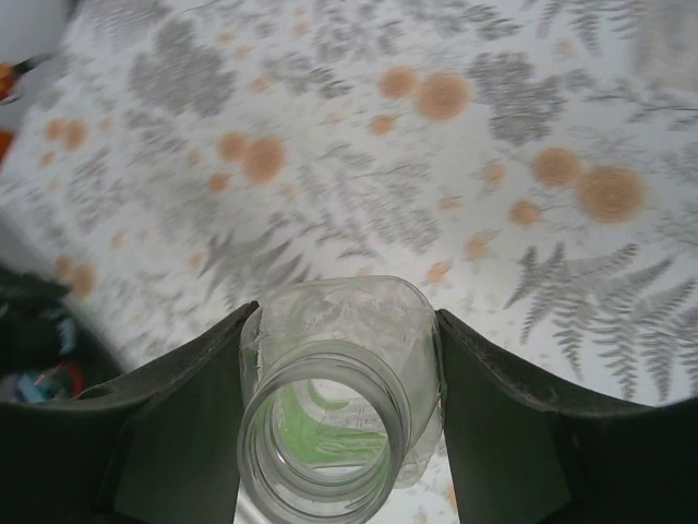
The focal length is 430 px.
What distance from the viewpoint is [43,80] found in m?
0.555

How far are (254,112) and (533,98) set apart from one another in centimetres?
25.3

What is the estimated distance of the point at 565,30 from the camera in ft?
1.041

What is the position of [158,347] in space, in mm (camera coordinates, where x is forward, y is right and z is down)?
(438, -197, 90)

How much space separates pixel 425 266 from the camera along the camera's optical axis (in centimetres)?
34.1

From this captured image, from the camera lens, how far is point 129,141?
483mm

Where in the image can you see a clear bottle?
(327,437)

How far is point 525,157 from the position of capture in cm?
32.0

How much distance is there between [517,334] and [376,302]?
8.34 inches

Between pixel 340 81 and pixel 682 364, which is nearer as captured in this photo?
pixel 682 364

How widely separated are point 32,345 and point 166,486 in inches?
18.54

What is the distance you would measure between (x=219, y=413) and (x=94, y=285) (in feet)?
1.516

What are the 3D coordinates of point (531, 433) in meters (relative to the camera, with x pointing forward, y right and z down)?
(0.068, 0.029, 0.028)

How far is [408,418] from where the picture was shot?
0.400 ft

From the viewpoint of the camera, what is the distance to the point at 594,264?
0.971ft

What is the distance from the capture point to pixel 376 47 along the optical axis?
1.231ft

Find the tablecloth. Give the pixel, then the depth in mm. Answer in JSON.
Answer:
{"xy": [327, 164], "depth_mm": 383}

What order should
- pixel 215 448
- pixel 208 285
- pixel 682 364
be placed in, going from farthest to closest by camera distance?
pixel 208 285 > pixel 682 364 > pixel 215 448

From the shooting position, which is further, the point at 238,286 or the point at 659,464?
the point at 238,286
